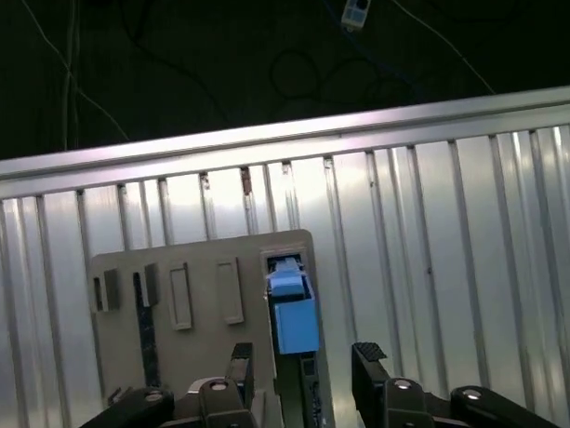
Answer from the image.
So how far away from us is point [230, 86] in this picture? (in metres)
1.182 metres

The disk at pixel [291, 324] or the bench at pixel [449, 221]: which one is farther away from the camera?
the bench

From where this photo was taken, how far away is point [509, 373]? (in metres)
0.343 metres

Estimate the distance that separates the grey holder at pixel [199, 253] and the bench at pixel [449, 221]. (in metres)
0.236 metres

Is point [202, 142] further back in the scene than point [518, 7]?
no

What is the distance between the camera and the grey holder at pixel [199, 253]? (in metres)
0.338 metres

